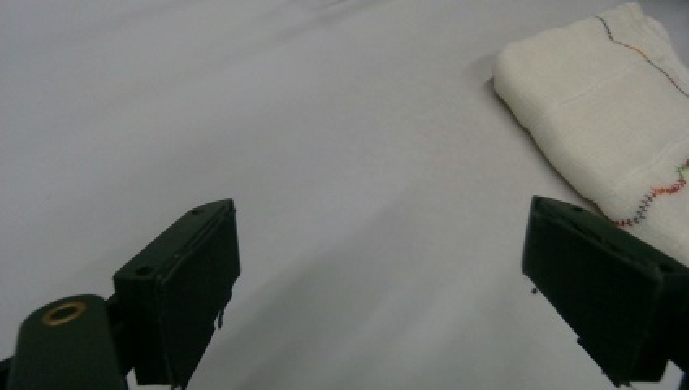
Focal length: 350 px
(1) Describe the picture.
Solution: Two dark gripper fingers reach over a pale, greyish-white surface, with a folded cream cloth with colourful stitching at the upper right.
(2) For this image, determine the depth of the towel located at <606, 122>.
Solution: 18.2 cm.
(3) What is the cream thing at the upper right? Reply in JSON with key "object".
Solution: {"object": "folded cloth"}
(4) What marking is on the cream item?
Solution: It has lines of multicoloured stitching, some of it zigzag.
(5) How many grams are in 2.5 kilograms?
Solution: 2500 grams
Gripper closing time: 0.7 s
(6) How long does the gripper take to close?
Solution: The gripper takes 0.7 s to close.
